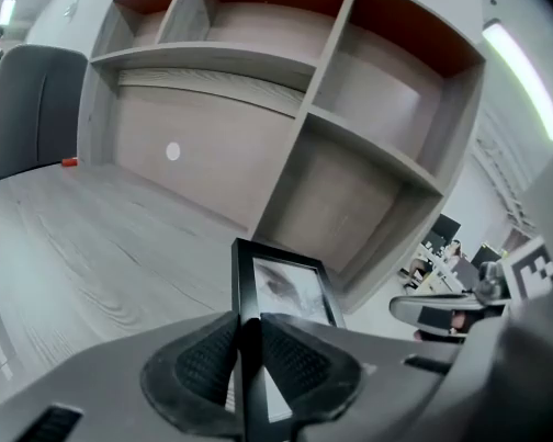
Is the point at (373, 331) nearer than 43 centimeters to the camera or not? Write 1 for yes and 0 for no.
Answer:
1
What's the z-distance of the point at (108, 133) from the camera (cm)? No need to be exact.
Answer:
35 centimeters
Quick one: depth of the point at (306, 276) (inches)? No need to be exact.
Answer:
6 inches
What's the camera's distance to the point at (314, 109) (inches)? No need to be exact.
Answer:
8 inches
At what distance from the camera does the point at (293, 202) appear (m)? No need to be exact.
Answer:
0.39 meters
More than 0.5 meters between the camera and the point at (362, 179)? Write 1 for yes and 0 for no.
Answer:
0
